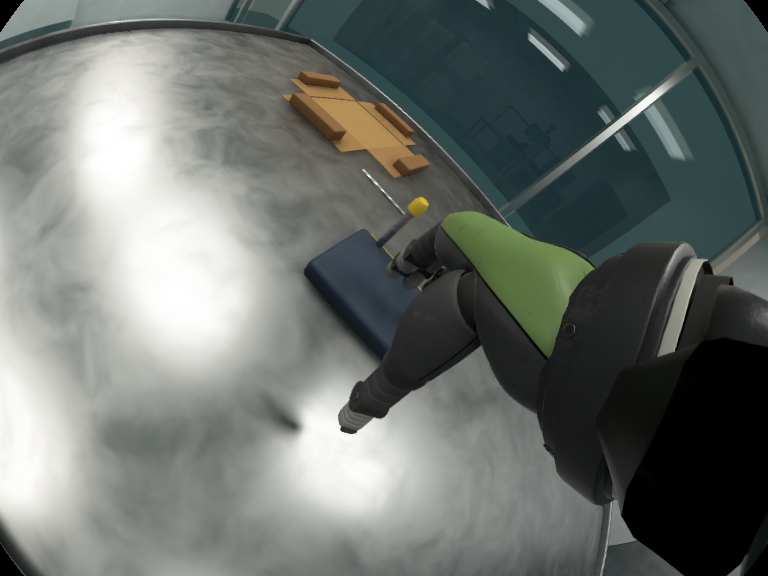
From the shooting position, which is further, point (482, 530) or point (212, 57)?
point (212, 57)

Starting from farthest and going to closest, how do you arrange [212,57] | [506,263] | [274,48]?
[274,48], [212,57], [506,263]

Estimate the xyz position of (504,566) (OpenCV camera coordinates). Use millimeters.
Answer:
(138, 320, 181)

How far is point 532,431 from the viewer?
33.2cm

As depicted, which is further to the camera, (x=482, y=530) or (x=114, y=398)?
(x=482, y=530)

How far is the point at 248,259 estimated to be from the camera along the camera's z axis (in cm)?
20.5

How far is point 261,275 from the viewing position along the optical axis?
0.206 m

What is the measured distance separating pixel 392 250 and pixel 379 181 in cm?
13.5

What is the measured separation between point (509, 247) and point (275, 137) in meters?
0.337

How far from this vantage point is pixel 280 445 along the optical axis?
0.499ft

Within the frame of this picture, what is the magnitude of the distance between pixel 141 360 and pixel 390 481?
197mm

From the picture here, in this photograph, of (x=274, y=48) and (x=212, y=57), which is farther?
(x=274, y=48)

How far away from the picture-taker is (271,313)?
0.197 meters

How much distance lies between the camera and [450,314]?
0.288ft

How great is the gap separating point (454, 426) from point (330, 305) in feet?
0.563

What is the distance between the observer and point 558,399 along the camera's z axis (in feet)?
0.147

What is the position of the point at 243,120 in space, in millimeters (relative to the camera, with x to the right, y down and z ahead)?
(-180, -214, 279)

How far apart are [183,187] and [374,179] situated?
26.8cm

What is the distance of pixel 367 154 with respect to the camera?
42.1 cm

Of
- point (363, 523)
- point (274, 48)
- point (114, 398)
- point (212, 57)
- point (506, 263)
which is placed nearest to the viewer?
point (506, 263)

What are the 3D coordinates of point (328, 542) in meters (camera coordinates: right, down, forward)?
(-0.037, 0.172, 0.129)

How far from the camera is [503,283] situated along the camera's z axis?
7.0 cm

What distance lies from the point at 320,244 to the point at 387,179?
0.212 meters
